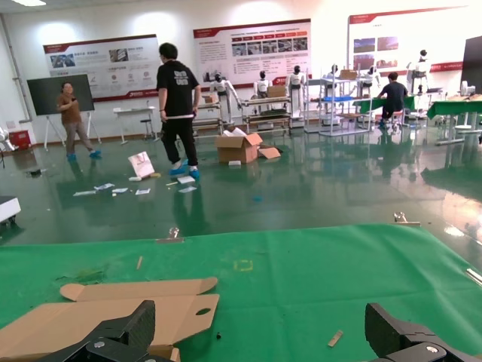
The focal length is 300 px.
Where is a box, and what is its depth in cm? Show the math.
Pixel: (236, 147)
Opposite edges: (217, 150), (257, 148)
Apparent span = sqrt((257 - 217)^2 + (150 - 148)^2) = 40 px
Physical span: about 60.7 cm
Distance = focal length * physical span / apparent span = 300 * 60.7 / 40 = 455.2 cm
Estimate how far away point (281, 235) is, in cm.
73.6
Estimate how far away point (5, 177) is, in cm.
483.2
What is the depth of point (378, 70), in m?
6.804
